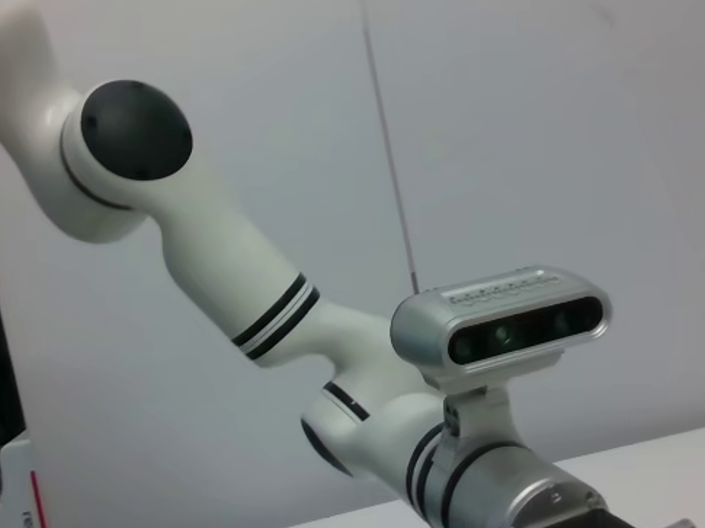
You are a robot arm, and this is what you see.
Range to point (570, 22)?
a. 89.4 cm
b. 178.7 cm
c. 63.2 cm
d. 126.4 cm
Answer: a
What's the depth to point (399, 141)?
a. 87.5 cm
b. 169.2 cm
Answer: a
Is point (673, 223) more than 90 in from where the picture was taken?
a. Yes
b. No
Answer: b
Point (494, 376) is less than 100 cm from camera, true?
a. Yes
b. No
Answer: a
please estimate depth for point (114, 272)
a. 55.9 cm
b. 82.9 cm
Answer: b
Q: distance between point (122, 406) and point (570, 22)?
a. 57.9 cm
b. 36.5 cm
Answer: a
